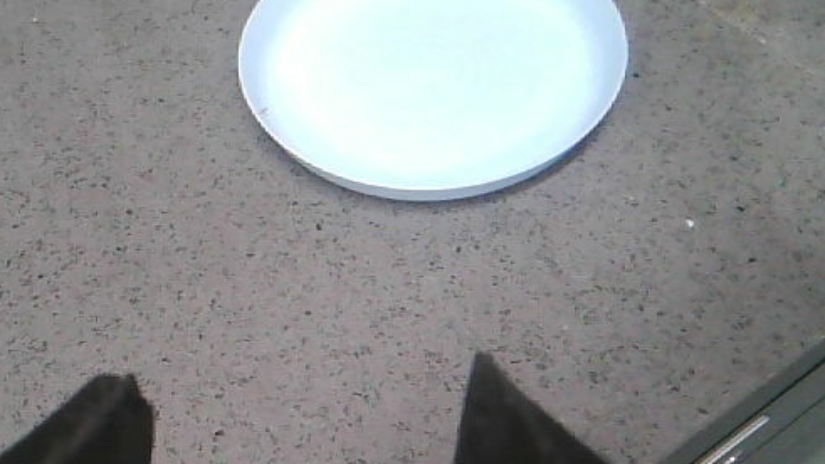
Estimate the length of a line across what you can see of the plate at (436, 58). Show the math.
True span ≈ 18.2 cm
Edge pixels: (237, 63), (627, 63)
Span in the image = 627 − 237 = 390 px
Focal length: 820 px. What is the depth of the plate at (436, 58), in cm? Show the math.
Depth = focal length × true span ÷ span in the image = 820 × 18.2 ÷ 390 = 38.3 cm
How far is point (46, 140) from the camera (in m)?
0.412
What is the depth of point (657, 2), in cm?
42.4
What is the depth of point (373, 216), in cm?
36.4
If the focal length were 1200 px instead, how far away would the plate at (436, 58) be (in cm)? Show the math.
Depth = focal length × true span ÷ span in the image = 1200 × 18.2 ÷ 390 = 56.0 cm
